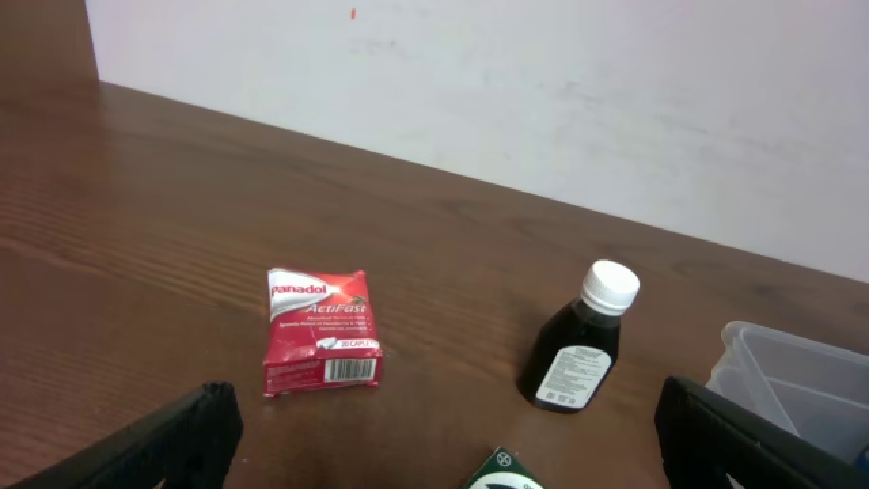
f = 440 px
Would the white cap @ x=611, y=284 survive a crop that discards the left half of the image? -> Yes
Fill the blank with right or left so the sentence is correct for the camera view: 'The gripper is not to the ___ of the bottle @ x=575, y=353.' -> Right
